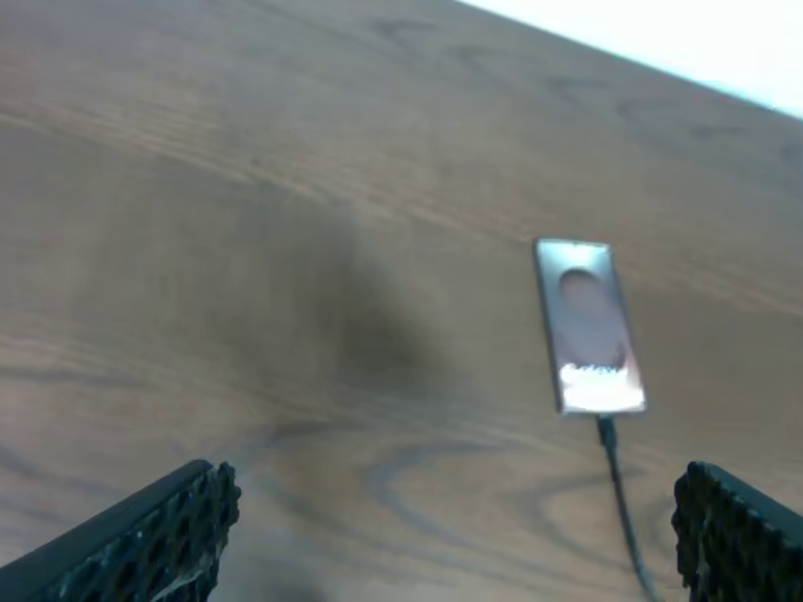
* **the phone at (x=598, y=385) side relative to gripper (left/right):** Right.
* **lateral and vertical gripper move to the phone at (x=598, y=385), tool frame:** 11.5 centimeters to the right and 18.3 centimeters down.
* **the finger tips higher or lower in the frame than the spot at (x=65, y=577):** Higher.
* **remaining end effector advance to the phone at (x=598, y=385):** 29.6 centimeters.
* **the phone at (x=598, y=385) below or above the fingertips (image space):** Above.
